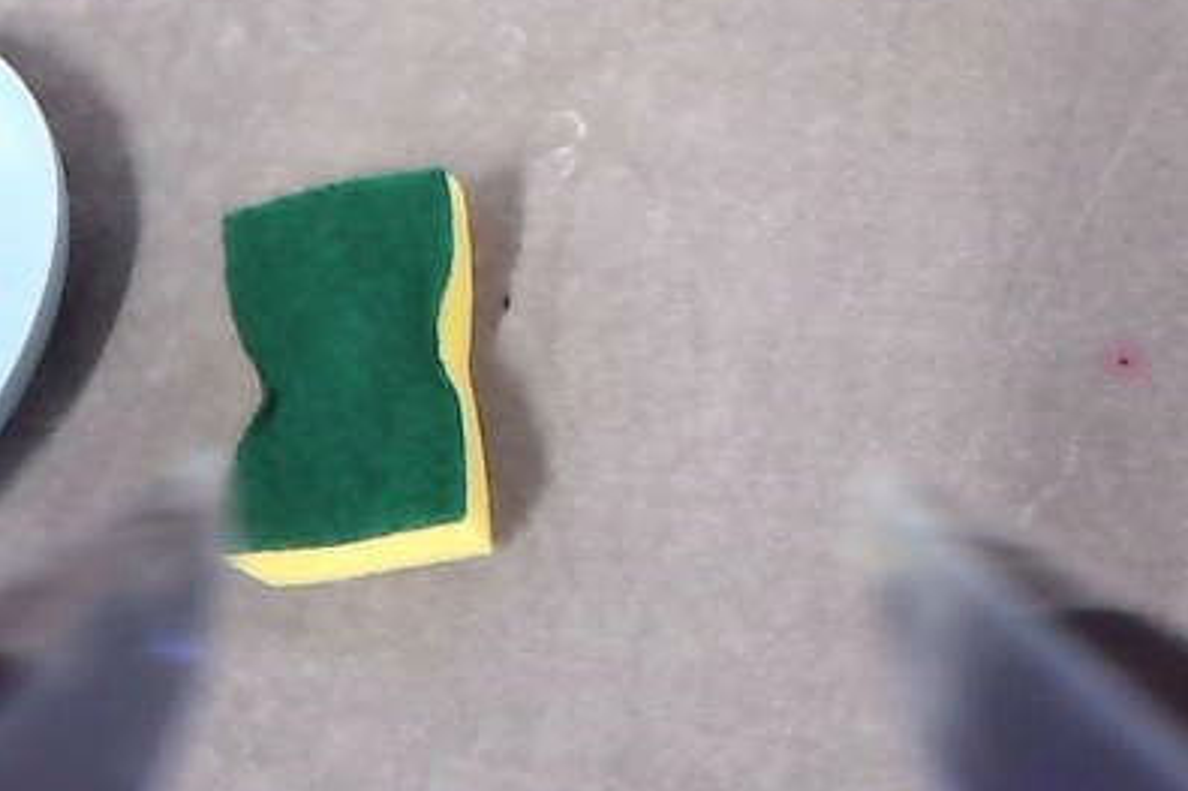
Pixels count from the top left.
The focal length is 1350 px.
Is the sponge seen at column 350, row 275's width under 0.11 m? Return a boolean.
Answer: True
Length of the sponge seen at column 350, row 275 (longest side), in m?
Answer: 0.103
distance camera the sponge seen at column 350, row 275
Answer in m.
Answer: 0.356
